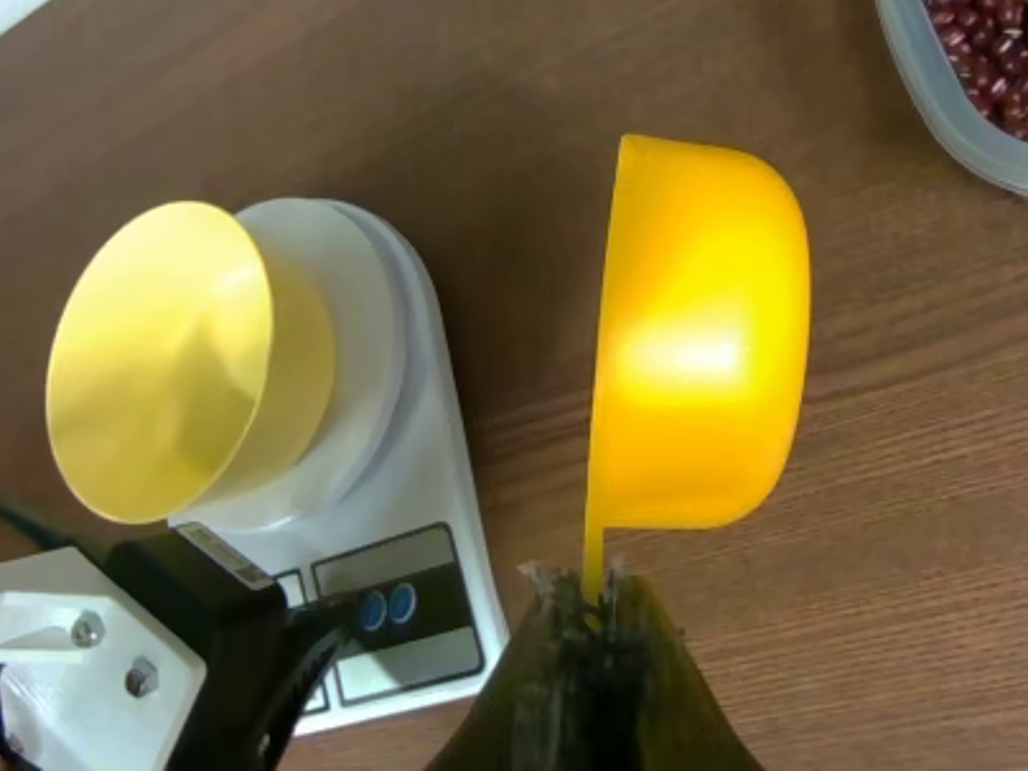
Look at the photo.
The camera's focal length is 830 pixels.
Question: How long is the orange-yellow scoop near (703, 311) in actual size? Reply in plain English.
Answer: Physically, the orange-yellow scoop near (703, 311) is about 4.7 centimeters in length.

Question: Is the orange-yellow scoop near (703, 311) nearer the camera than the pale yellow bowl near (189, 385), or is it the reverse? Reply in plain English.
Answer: Comparing the orange-yellow scoop near (703, 311) with the pale yellow bowl near (189, 385), the nearer to the camera is the orange-yellow scoop.

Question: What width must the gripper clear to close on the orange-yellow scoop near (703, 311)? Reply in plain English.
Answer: The width across the orange-yellow scoop near (703, 311) works out to 2.5 centimeters.

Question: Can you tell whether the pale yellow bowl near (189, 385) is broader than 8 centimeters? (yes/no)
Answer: Yes

